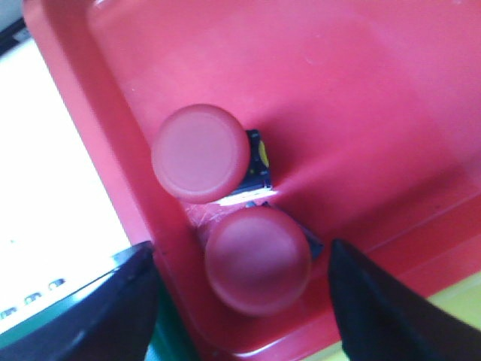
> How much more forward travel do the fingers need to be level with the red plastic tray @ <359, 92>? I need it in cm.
about 9.5 centimetres
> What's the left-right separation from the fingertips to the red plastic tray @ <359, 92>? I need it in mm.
61 millimetres right
